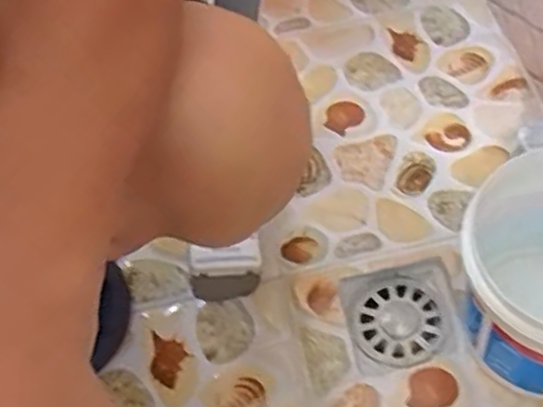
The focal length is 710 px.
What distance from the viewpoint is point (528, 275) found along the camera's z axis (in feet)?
2.091

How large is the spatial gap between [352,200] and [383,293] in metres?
0.097

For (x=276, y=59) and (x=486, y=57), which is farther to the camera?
(x=486, y=57)

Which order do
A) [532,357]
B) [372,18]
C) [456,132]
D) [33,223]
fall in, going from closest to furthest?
[33,223], [532,357], [456,132], [372,18]

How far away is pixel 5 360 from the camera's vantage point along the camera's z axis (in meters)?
0.196

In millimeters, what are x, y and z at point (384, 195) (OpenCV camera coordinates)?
(110, -8, 680)

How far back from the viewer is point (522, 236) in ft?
2.079

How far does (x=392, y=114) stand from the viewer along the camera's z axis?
726 mm

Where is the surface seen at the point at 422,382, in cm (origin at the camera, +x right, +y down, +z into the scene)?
(12.5, 14.7, 57.3)

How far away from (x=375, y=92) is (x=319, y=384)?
318mm

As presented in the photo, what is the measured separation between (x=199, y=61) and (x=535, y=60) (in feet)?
1.657

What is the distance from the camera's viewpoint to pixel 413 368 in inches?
22.92

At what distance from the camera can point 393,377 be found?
1.910 feet

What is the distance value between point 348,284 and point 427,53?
0.290 metres

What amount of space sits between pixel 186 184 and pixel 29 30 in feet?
0.324

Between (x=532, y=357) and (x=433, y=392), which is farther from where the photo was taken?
(x=433, y=392)

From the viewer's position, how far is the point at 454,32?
781 mm

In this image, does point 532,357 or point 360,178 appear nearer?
point 532,357

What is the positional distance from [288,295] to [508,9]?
1.315 feet

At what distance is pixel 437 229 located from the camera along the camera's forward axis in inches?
25.64

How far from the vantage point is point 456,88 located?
2.410ft

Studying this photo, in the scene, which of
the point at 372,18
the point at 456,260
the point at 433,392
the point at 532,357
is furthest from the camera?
the point at 372,18

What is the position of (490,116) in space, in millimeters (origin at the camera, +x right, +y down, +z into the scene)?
(224, -89, 709)
